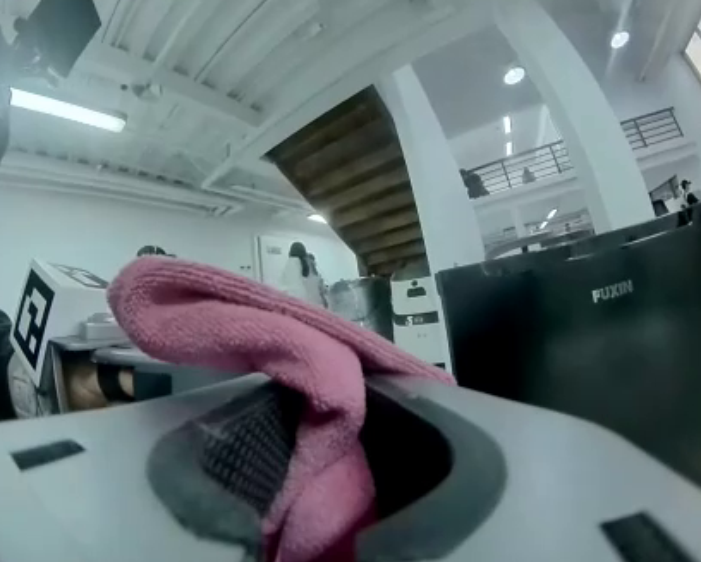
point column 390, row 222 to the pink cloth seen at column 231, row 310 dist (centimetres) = 310
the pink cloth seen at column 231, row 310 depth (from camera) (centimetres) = 8
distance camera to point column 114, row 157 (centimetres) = 191
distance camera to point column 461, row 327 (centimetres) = 36
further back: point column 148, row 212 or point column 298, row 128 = point column 148, row 212
